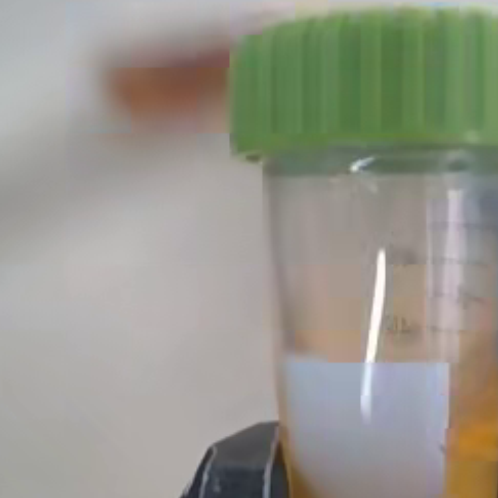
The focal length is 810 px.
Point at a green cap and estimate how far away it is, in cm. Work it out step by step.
Pixel: (421, 76)
Endpoints: (395, 143), (396, 8)
Apparent size = √((396 − 395)² + (143 − 8)²) = 135 px
Real size ≈ 1.2 cm
Distance from the camera = focal length × real size ÷ apparent size = 810 × 1.2 ÷ 135 = 7.2 cm
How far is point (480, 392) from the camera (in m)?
0.080
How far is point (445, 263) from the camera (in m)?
0.077
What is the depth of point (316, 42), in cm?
7.2
